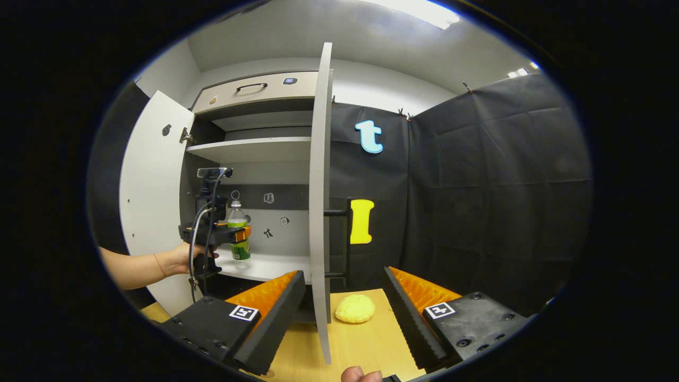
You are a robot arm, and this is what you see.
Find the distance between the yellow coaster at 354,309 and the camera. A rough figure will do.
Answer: 58 centimeters
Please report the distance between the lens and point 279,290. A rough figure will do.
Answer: 10 centimeters
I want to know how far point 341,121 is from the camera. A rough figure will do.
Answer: 106 centimeters
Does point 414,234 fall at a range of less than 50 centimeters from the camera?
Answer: No
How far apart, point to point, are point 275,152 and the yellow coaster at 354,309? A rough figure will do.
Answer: 79 centimeters
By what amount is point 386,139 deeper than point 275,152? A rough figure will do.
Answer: 60 centimeters
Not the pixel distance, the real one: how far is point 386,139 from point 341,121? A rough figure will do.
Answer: 36 centimeters
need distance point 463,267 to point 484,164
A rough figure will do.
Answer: 61 centimeters
